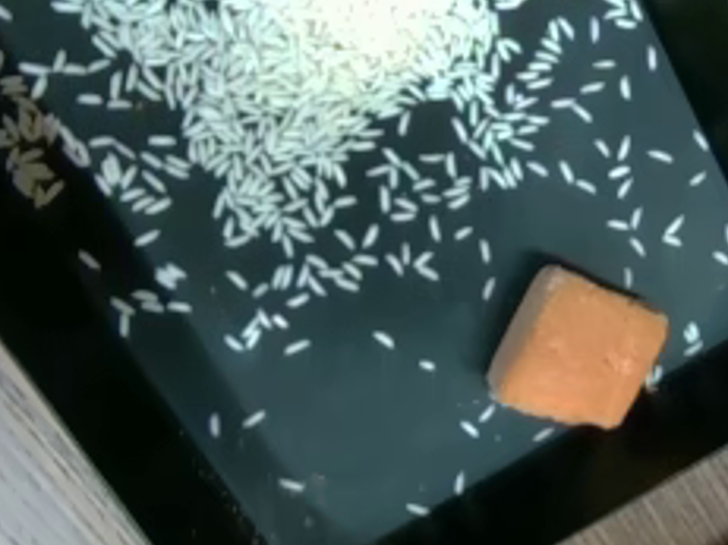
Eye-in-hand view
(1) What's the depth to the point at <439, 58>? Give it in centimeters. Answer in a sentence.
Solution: The point at <439, 58> has a depth from the camera of 27.6 cm.
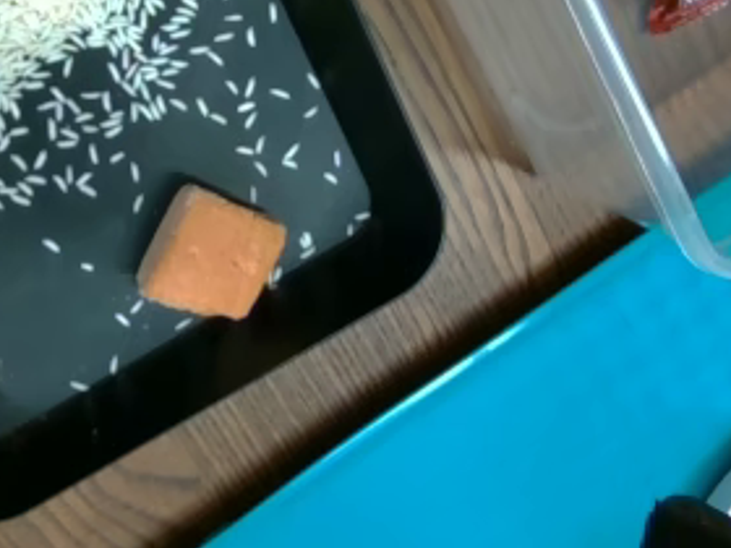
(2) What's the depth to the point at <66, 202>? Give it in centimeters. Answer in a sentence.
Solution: The point at <66, 202> has a depth from the camera of 27.0 cm.
